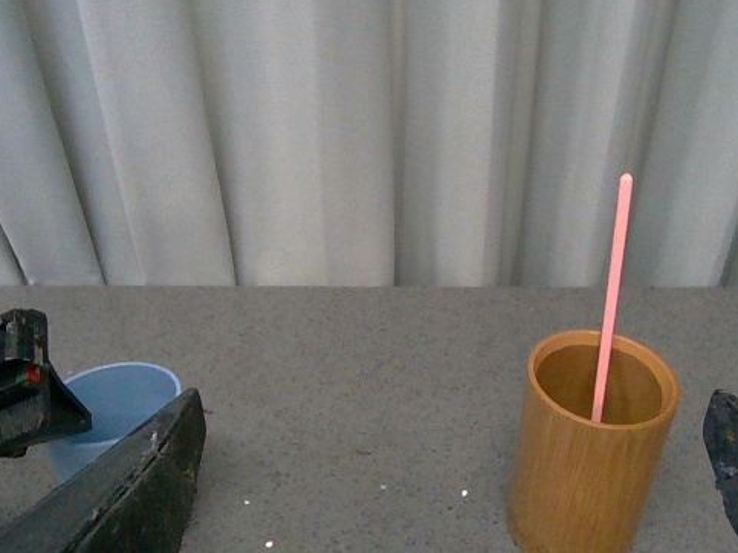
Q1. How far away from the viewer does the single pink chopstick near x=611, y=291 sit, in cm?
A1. 35.0

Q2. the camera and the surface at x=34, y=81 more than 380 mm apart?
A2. yep

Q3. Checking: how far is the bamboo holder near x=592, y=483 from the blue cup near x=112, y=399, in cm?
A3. 28.7

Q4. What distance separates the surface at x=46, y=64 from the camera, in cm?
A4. 56.9

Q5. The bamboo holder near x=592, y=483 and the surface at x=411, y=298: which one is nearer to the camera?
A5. bamboo holder near x=592, y=483

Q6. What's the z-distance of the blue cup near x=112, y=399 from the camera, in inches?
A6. 15.1

